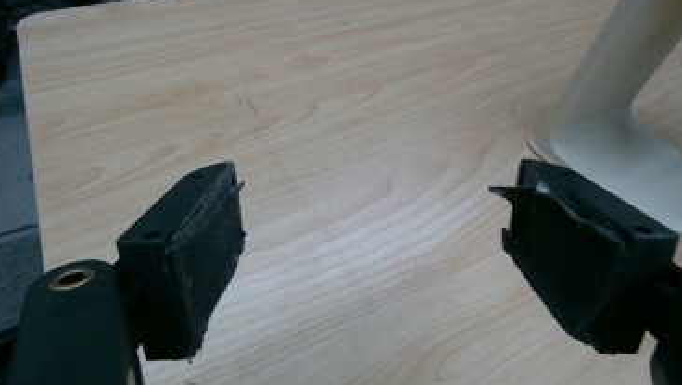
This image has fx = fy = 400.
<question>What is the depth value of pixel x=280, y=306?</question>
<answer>0.227 m.</answer>
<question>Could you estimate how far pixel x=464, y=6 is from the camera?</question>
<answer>0.488 m.</answer>
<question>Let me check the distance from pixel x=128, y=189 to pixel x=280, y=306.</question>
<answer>0.136 m.</answer>
